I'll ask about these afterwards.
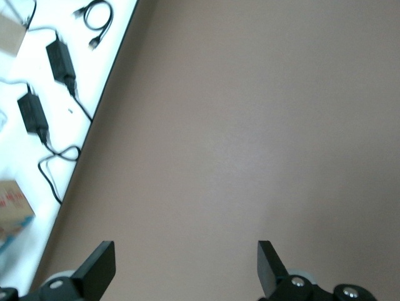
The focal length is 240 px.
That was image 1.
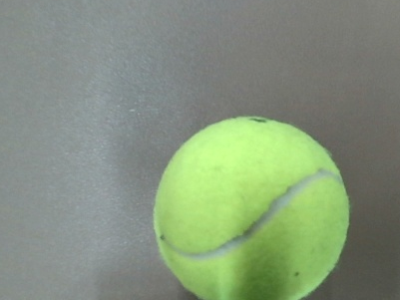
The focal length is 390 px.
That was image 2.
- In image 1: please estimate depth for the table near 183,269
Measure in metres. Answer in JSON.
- {"result_m": 0.476}
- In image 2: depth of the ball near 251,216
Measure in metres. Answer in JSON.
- {"result_m": 0.104}
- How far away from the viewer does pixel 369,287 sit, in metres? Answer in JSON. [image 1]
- {"result_m": 0.382}
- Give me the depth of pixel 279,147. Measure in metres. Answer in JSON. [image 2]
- {"result_m": 0.111}
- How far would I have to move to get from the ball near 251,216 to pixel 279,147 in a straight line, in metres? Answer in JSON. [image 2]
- {"result_m": 0.022}
